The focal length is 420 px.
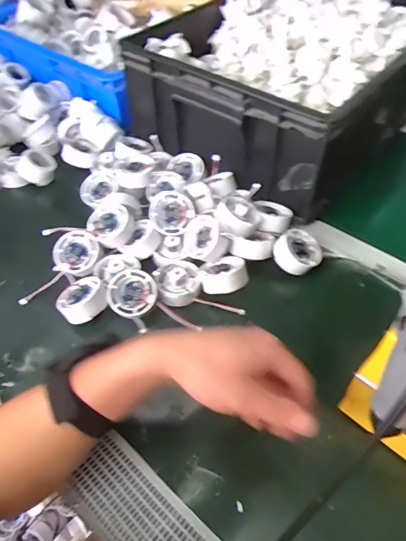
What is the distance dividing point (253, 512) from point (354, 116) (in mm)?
444

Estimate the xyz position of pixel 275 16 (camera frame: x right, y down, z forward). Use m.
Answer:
(0.115, -0.404, 0.672)

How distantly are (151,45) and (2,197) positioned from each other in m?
0.33

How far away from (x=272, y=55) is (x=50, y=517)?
0.95m

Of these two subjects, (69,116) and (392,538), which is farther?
(69,116)

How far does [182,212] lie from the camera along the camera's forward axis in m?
0.55

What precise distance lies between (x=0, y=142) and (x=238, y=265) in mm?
523

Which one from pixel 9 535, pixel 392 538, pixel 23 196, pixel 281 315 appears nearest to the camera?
pixel 392 538

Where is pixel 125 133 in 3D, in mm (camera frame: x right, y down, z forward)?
(-133, -234, 723)

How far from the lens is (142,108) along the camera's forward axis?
0.69m

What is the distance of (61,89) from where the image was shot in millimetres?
753

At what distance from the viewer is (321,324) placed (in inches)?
22.21

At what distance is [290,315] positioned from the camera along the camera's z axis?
22.18 inches

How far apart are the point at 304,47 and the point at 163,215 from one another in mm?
343

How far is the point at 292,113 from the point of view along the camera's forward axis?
48.7 cm

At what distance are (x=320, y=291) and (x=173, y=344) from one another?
27.8cm

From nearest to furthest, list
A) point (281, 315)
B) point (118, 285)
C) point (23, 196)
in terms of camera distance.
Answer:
point (118, 285), point (281, 315), point (23, 196)

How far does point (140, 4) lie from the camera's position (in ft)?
2.57

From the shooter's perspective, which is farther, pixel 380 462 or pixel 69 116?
pixel 69 116

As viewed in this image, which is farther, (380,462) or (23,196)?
(23,196)

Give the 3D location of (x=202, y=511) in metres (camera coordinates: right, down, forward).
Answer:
(-0.001, 0.209, 0.366)

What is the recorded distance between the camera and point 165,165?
655 mm

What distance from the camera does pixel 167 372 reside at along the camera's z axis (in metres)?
0.34
